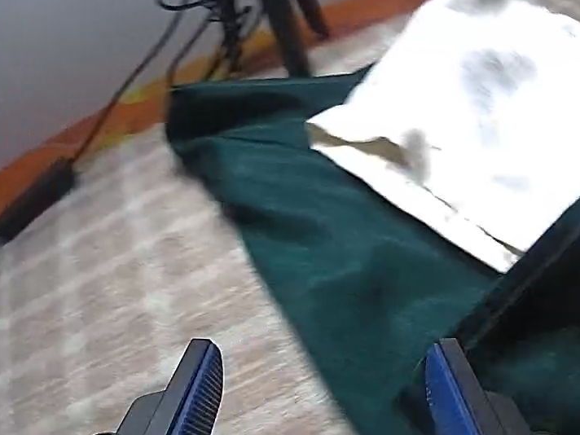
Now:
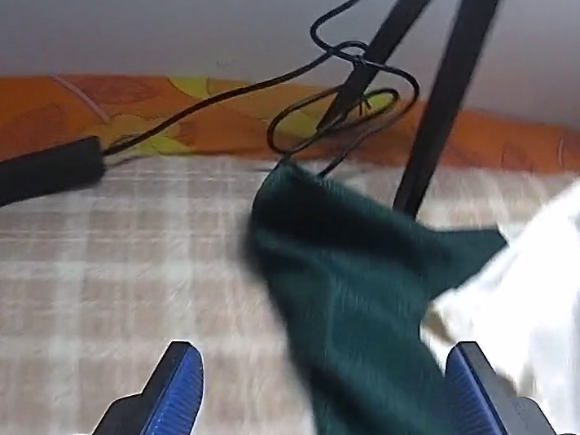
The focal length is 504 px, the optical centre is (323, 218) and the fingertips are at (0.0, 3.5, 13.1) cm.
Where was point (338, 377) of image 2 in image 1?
[254, 204]
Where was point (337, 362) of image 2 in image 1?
[250, 194]
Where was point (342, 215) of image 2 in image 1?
[223, 102]
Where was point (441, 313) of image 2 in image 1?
[320, 124]
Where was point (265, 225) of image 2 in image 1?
[176, 138]
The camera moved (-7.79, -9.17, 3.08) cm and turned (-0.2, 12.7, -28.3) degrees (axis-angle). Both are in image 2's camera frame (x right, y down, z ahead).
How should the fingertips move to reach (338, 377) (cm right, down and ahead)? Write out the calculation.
Match in image 1: (254, 204)
Lens distortion: small
With the camera's turn undone = (254, 204) rotated by (0.2, -12.7, 28.3) degrees = (156, 141)
Shift in y = 141 - 377 = -236 px
Pixels from centre = 141 - 218 = -77 px
Depth = (focal length * move down - pixels from centre * move ahead) / shift = (504 * (-9.17) - (-77) * 3.08) / (-236) = (-4621.68 - (-237.16)) / (-236) = -4384.52 / (-236) = 18.6 cm
Right of the camera ≈ 0.6 cm
Down from the camera ≈ 6.1 cm
Offset = (right, down, depth) - fingertips = (0.6, 6.1, 18.6) - (0.0, 3.5, 13.1) = (0.6, 2.6, 5.5) cm
Between the fingers? no
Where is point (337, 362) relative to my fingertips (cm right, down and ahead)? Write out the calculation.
Match in image 1: (250, 194)
Lens distortion: small
With the camera's turn undone = (250, 194) rotated by (0.2, -12.7, 28.3) degrees = (157, 129)
Shift in y = 129 - 362 = -233 px
Pixels from centre = 129 - 218 = -89 px
Depth = (focal length * move down - pixels from centre * move ahead) / shift = (504 * (-9.17) - (-89) * 3.08) / (-233) = (-4621.68 - (-274.12)) / (-233) = -4347.56 / (-233) = 18.7 cm
Right of the camera ≈ 0.5 cm
Down from the camera ≈ 5.5 cm
Offset = (right, down, depth) - fingertips = (0.5, 5.5, 18.7) - (0.0, 3.5, 13.1) = (0.5, 2.0, 5.6) cm
Between the fingers? no
